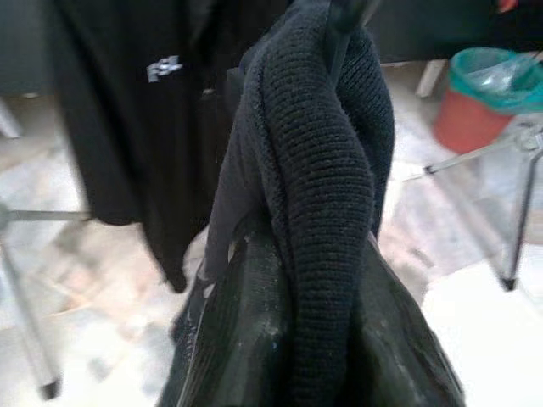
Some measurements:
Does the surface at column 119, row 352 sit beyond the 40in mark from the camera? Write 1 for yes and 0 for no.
0
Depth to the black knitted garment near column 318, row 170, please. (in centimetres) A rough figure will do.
6cm
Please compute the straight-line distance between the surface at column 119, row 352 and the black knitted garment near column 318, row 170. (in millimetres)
815mm
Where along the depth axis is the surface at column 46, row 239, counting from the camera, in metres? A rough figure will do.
0.89m
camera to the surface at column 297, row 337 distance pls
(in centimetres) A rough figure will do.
6cm
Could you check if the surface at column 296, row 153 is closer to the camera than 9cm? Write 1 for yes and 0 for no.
1
